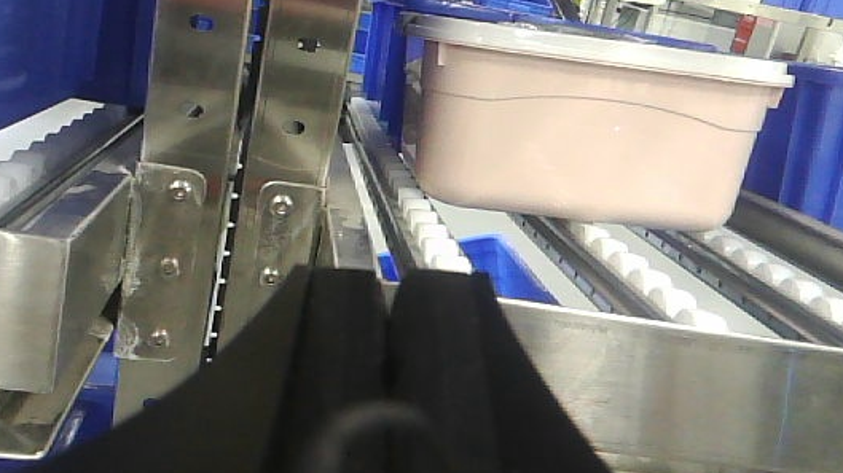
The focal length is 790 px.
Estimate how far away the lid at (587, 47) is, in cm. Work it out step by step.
True size ~ 30.0 cm
Edges: (409, 24), (786, 73)
Size in the image = sqrt((786 - 409)**2 + (73 - 24)**2) = 380 px
Depth = focal length * true size / size in the image = 790 * 30.0 / 380 = 62.4 cm
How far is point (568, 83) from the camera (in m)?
0.616
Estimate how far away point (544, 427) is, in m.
0.079
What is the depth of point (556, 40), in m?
0.597
